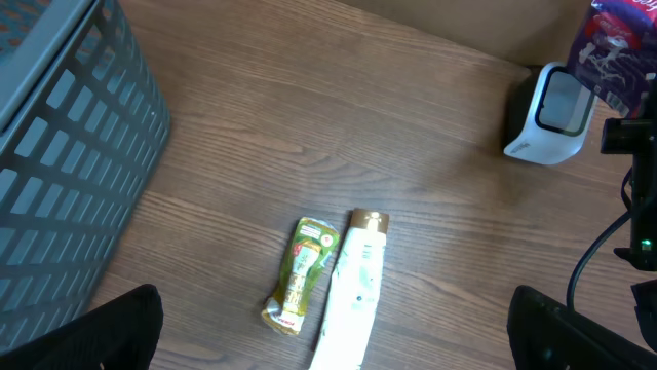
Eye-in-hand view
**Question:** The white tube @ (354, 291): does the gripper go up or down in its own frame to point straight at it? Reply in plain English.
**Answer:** In the gripper frame, pointing straight at the white tube @ (354, 291) requires the gripper to move down.

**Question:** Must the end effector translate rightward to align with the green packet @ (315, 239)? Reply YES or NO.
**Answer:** NO

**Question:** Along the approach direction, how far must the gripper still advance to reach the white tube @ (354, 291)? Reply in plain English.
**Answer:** Looks like 23.8 centimetres.

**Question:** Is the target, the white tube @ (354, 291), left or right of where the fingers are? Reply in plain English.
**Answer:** That's right.

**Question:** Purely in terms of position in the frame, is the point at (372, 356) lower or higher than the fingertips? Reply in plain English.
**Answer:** In the frame, the point at (372, 356) appears lower than the fingertips.

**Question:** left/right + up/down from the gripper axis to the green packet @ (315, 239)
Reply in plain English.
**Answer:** It's 1.7 centimetres left and 16.1 centimetres down in the gripper's frame.

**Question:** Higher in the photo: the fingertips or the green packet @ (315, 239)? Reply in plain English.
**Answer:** In the photo, the green packet @ (315, 239) appears higher than the fingertips.

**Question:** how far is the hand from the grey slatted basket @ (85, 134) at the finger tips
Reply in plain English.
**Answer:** Approximately 26.2 centimetres.

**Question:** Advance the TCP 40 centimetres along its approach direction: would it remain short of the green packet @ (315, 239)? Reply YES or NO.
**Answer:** NO

